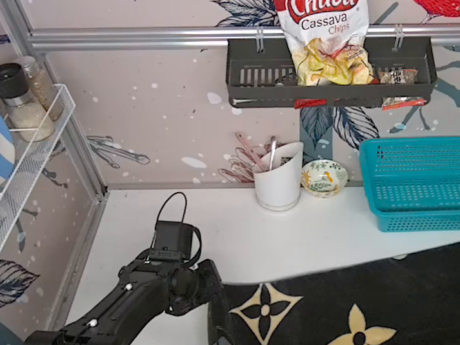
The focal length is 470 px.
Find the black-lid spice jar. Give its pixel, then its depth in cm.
(8, 81), 79.6 cm
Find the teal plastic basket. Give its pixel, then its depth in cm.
(431, 182), 124.3 cm
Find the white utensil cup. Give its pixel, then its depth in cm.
(278, 177), 109.4 cm
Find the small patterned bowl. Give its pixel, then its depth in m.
(321, 178), 1.235 m
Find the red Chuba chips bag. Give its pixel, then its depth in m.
(320, 3), 0.811 m
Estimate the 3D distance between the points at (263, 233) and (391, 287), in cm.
34.1
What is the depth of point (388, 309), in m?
0.971
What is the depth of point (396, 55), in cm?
93.6
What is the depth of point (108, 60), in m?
1.018
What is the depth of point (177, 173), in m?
1.254
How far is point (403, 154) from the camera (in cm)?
122.3
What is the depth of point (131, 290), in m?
0.610
